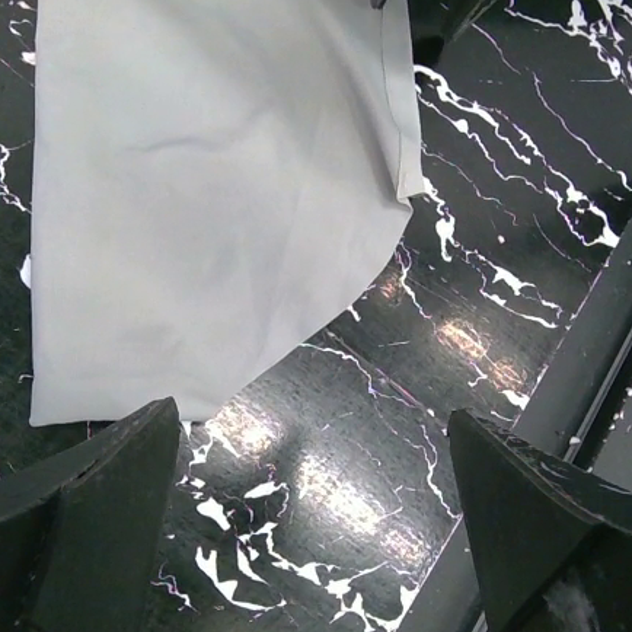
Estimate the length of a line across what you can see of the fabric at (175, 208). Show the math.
True size ≈ 15.8 cm
Edges: (34, 208), (409, 208)
Size in the image = 409 - 34 = 375 px
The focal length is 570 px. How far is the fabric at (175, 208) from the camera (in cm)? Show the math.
Depth = focal length * true size / size in the image = 570 * 15.8 / 375 = 24.0 cm
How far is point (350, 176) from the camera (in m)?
0.26
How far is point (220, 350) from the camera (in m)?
0.23
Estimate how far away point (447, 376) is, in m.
0.25
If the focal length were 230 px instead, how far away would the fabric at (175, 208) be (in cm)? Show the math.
Depth = focal length * true size / size in the image = 230 * 15.8 / 375 = 9.7 cm
